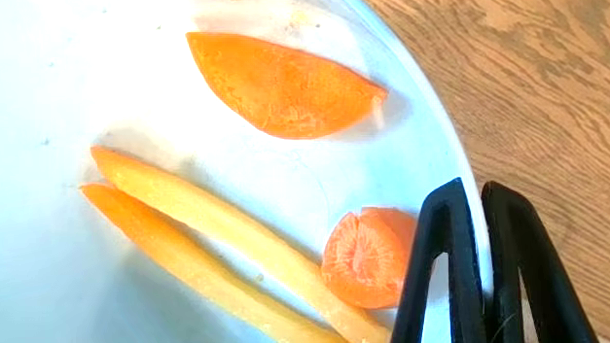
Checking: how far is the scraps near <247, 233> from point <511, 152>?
About 0.527 m
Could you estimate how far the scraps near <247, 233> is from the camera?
About 0.155 m
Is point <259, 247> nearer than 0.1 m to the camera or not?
No
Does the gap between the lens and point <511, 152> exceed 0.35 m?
Yes
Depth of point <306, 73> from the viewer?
About 0.141 m
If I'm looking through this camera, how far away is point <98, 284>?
About 0.165 m
